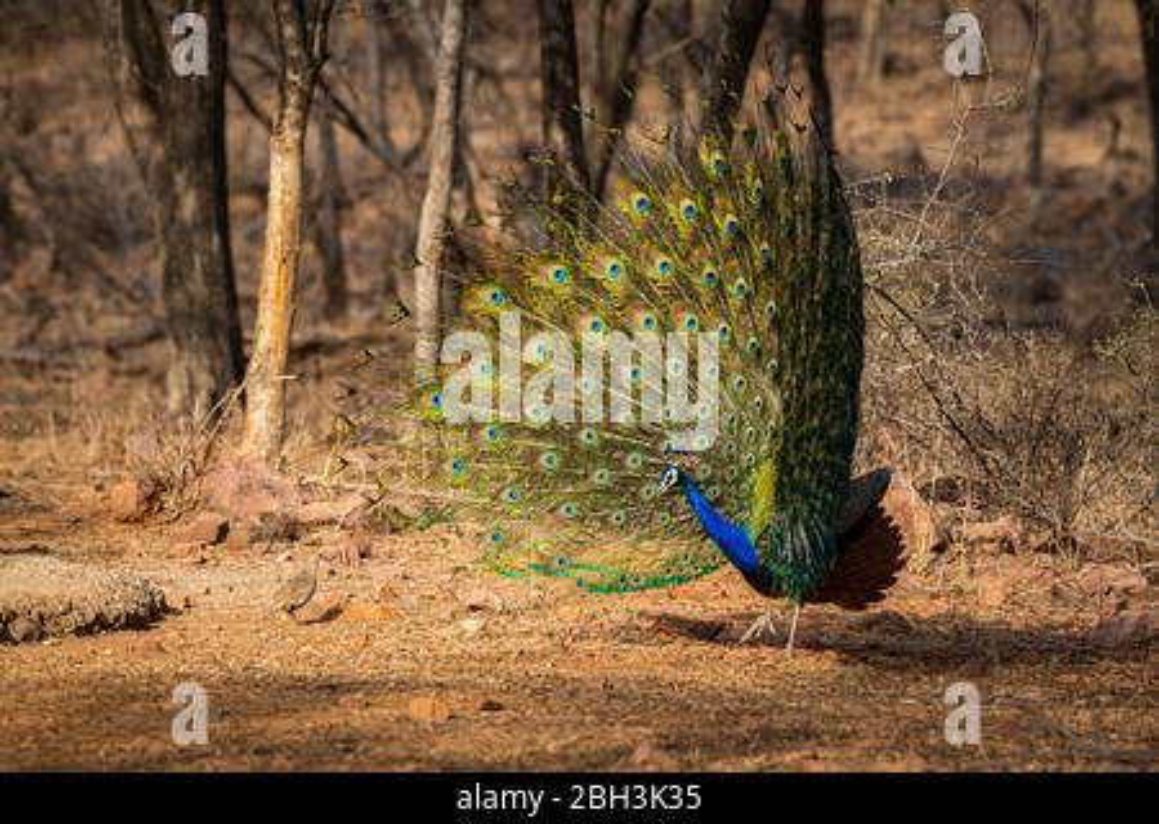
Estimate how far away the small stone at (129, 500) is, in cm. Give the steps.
Edge pixels: (107, 500), (157, 500)
Physical span ≈ 27.5 cm
Span in the image = 157 - 107 = 50 px
Focal length ≈ 2060 px
Depth = focal length * physical span / span in the image = 2060 * 27.5 / 50 = 1133.0 cm
